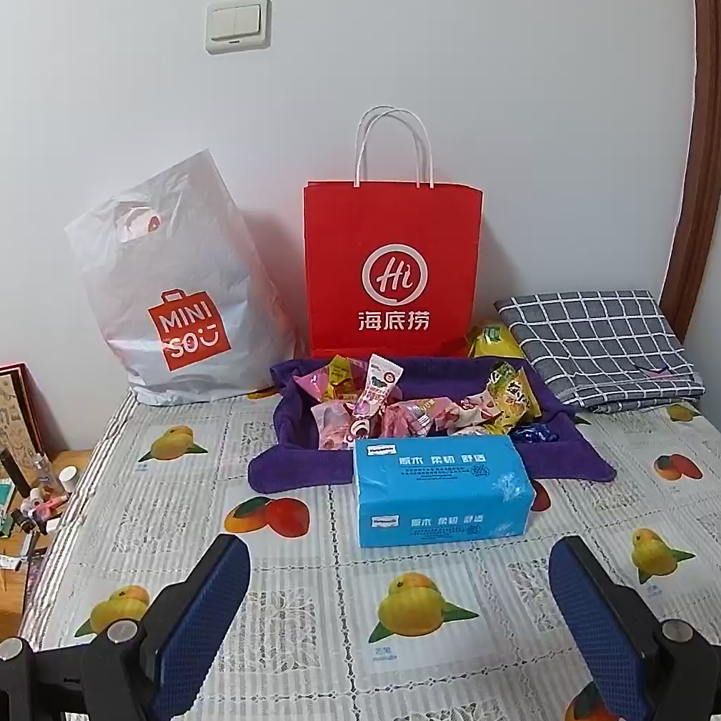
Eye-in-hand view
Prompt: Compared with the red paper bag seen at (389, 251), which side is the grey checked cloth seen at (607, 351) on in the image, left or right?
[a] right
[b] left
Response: [a] right

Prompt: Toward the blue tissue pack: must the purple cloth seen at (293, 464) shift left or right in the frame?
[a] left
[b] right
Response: [b] right

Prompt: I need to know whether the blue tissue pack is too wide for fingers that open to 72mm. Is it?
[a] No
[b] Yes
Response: [b] Yes

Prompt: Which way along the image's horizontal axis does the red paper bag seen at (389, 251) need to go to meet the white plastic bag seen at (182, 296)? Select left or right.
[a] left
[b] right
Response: [a] left

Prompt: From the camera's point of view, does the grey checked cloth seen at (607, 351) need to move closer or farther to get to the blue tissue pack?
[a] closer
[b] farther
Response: [a] closer

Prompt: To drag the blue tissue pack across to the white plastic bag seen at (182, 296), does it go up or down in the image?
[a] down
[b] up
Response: [b] up

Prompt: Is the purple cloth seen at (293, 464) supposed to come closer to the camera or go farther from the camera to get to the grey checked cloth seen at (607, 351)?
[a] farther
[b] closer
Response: [a] farther

